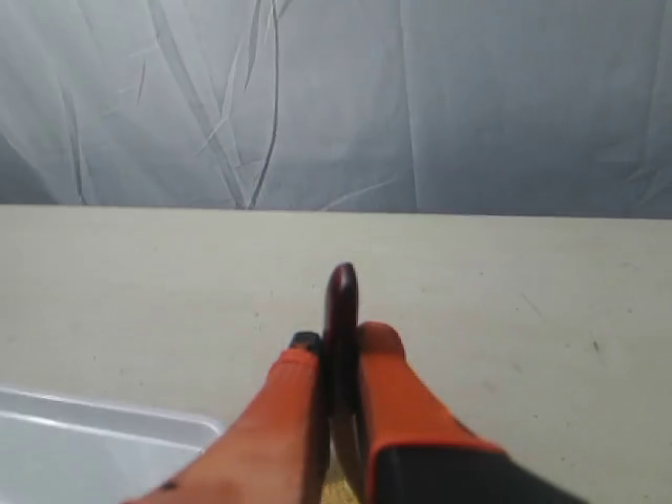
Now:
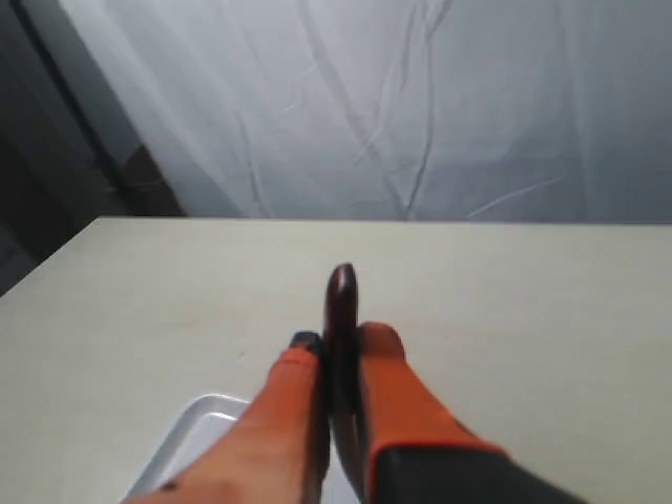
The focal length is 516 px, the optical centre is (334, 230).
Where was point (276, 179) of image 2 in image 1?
[108, 170]
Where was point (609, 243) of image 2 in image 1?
[431, 227]
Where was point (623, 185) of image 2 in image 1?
[448, 188]
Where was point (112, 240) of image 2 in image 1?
out of view
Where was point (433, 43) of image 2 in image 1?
[278, 31]
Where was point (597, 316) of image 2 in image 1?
[417, 287]
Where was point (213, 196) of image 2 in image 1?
[31, 189]
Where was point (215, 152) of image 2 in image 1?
[36, 135]
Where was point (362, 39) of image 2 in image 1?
[207, 19]
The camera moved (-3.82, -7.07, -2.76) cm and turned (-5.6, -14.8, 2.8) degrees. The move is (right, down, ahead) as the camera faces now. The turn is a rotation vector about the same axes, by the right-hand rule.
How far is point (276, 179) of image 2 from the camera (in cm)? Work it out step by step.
Same point in image 1: (108, 170)
Lens distortion: small
With the camera's turn undone = (108, 170) rotated by (5.6, 14.8, -2.8) degrees = (248, 132)
Disparity in y = 132 − 179 = -47 px
Pixels from centre = 132 − 230 = -98 px
Depth = (focal length × move down − pixels from centre × move ahead) / disparity = (516 × (-7.07) − (-98) × (-2.76)) / (-47) = (-3648.12 − 270.48) / (-47) = -3918.6 / (-47) = 83.4 cm
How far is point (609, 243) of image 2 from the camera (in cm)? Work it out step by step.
Same point in image 1: (431, 227)
Lens distortion: small
With the camera's turn undone = (431, 227) rotated by (5.6, 14.8, -2.8) degrees = (579, 165)
Disparity in y = 165 − 243 = -78 px
Pixels from centre = 165 − 230 = -65 px
Depth = (focal length × move down − pixels from centre × move ahead) / disparity = (516 × (-7.07) − (-65) × (-2.76)) / (-78) = (-3648.12 − 179.4) / (-78) = -3827.52 / (-78) = 49.1 cm
